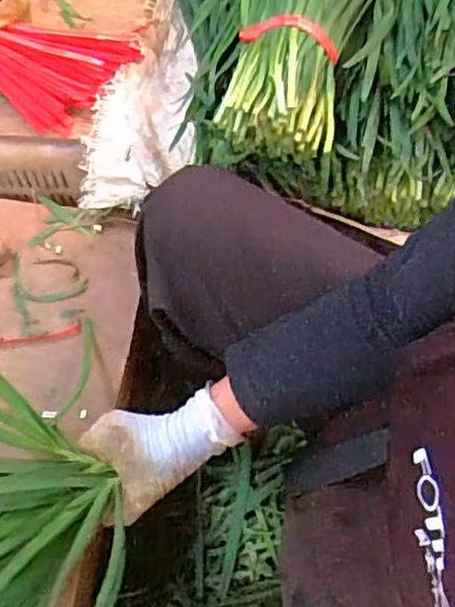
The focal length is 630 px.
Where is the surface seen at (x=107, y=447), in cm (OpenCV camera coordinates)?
(-10.2, 12.1, 53.2)

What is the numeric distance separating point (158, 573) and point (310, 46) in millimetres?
663

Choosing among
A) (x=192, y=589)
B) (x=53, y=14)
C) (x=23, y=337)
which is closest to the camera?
(x=23, y=337)

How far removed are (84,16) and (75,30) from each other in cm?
4.3

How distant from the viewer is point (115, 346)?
2.171ft

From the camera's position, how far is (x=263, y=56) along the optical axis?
0.57 metres

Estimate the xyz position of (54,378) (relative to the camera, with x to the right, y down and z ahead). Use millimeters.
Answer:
(-184, 79, 660)

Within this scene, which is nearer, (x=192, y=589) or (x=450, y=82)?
(x=450, y=82)

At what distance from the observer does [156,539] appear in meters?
0.85

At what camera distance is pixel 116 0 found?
0.79 m

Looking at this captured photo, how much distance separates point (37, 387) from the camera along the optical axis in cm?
65.8

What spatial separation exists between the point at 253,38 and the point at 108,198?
0.23 metres

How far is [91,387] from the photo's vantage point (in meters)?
0.65

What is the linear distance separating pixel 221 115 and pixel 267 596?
0.64 m

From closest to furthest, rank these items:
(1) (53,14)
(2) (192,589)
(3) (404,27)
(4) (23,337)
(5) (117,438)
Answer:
(5) (117,438)
(3) (404,27)
(4) (23,337)
(1) (53,14)
(2) (192,589)

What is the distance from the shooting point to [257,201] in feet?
1.99

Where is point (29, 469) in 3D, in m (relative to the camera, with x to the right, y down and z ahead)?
(-0.155, 0.128, 0.486)

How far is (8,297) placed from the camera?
2.246ft

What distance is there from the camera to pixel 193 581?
0.84m

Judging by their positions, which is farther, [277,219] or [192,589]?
[192,589]

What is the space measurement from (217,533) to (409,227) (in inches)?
18.86

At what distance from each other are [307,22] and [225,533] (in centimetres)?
64.2

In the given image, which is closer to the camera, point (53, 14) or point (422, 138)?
point (422, 138)
